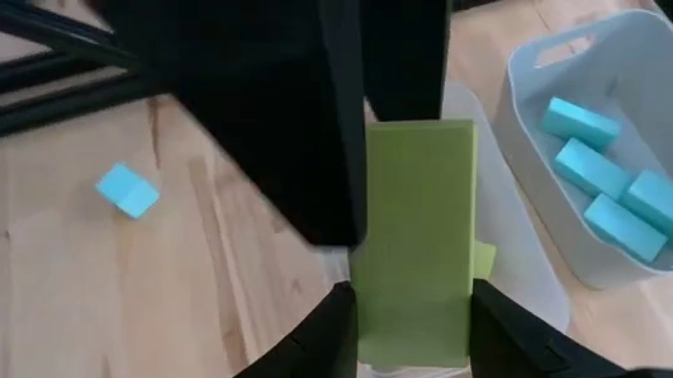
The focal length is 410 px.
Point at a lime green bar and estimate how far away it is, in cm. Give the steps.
Location: (413, 258)
Edges: (408, 364), (415, 122)
Size in pixels = √((415 − 408)² + (364 − 122)²) = 242 px
Actual size ≈ 5.9 cm
Depth = focal length × actual size ÷ size in pixels = 410 × 5.9 ÷ 242 = 10.0 cm
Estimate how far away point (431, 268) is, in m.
0.096
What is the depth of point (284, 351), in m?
0.069
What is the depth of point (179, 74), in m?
0.049
